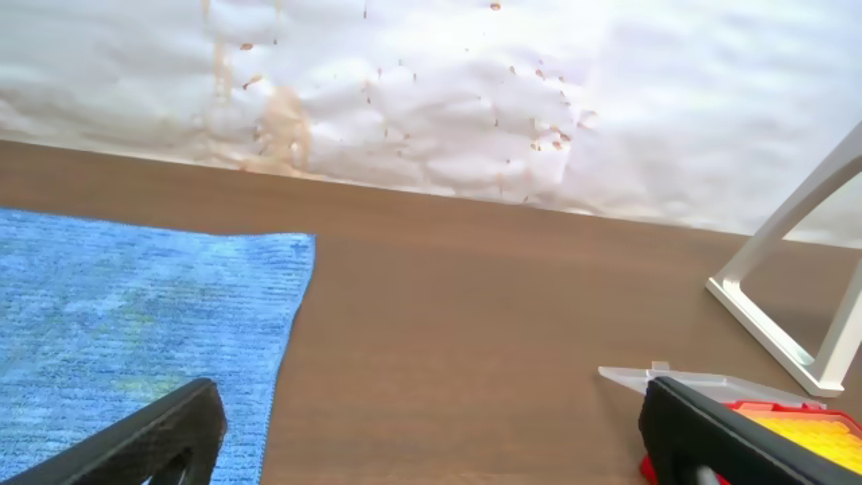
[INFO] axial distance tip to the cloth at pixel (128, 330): 17cm
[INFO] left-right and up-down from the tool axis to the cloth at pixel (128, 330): Left by 23cm / down by 13cm
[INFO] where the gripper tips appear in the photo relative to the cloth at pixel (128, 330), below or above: Below
